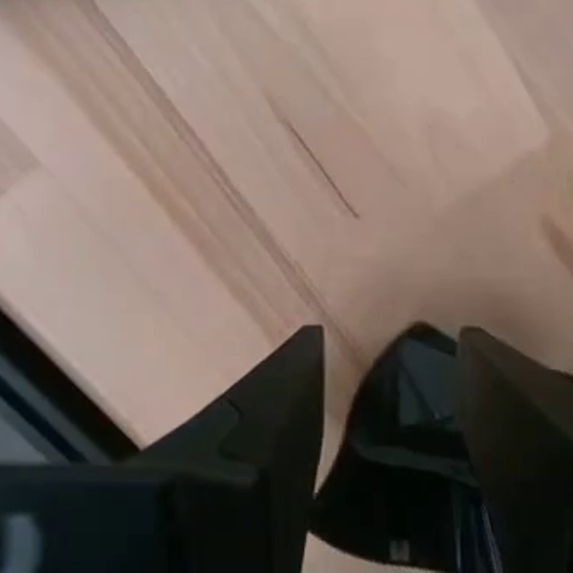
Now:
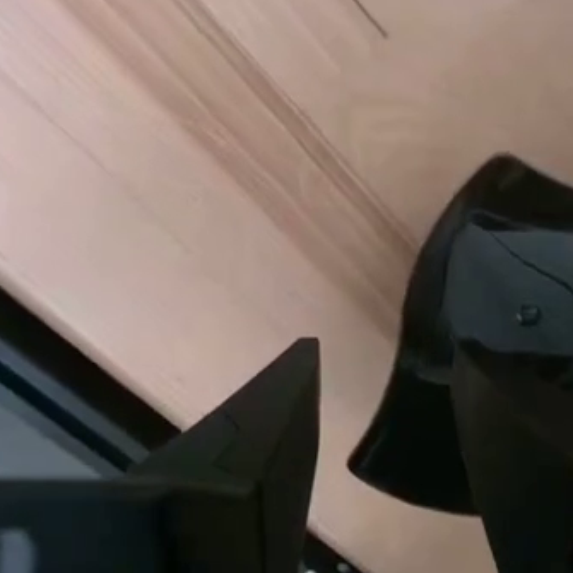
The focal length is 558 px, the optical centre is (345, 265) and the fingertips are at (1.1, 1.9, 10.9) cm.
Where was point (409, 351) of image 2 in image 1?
[356, 430]
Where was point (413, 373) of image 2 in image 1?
[355, 451]
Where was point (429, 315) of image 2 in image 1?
[375, 403]
